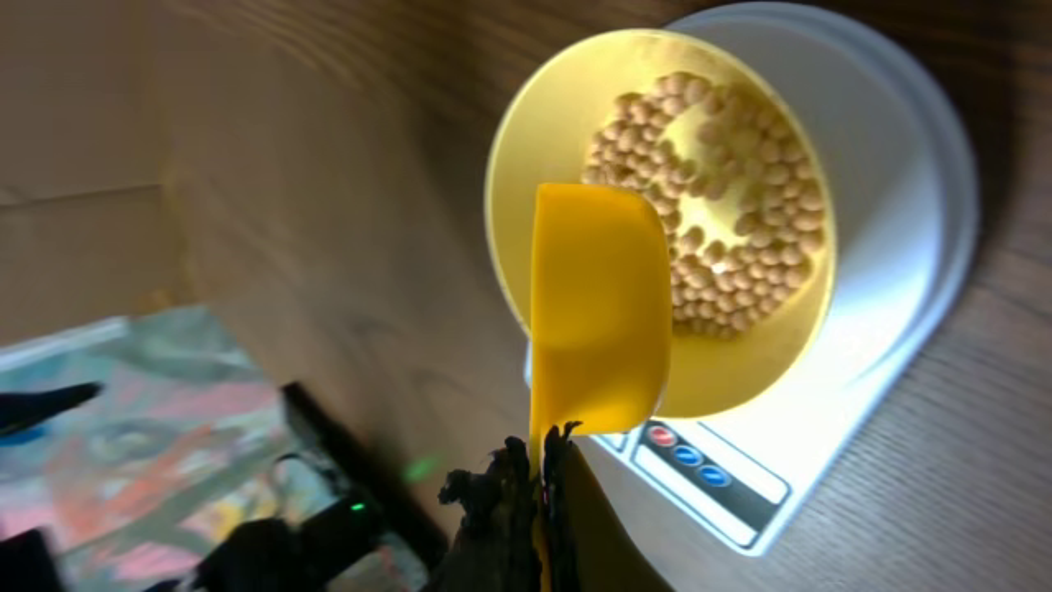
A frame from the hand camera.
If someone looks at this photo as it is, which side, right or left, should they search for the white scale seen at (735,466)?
right
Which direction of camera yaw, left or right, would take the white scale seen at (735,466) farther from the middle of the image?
left
